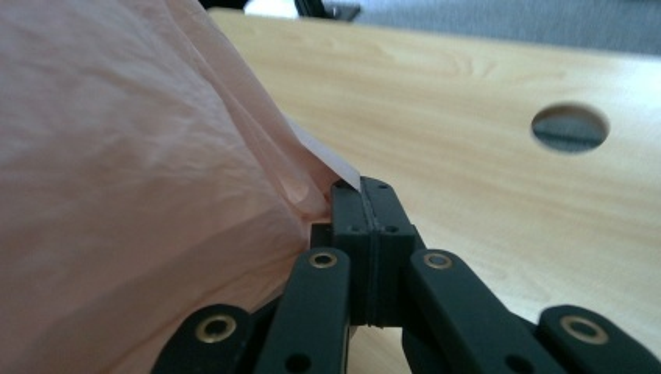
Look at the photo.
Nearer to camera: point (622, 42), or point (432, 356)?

point (432, 356)

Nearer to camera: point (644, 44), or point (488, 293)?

point (488, 293)

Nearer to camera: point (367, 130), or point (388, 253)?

point (388, 253)

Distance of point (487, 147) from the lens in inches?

10.6 in

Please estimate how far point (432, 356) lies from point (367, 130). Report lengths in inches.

10.6 in

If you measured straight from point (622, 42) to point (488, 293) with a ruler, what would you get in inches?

53.2 in

